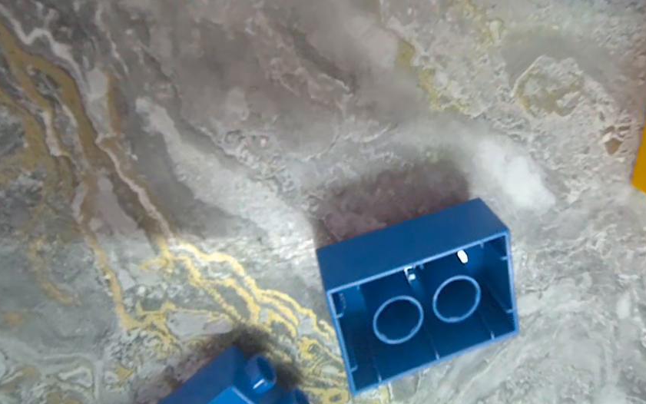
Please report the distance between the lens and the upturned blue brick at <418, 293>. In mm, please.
138 millimeters.
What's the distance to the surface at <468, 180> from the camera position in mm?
144 millimeters.
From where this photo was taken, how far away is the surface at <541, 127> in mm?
140 millimeters.
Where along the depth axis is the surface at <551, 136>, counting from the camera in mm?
142 millimeters.
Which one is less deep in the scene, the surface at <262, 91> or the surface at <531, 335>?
The surface at <262, 91>.
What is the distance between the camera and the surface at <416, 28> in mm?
126 millimeters.
